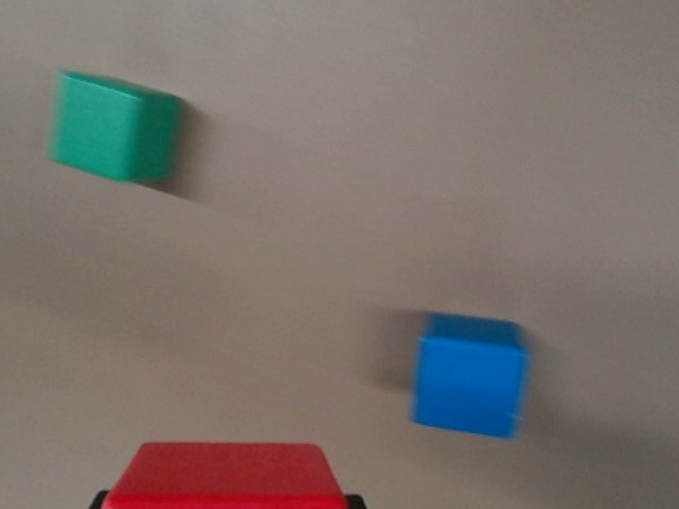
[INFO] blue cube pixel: (469, 375)
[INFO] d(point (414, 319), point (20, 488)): 33.1cm.
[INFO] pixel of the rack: Not in frame.
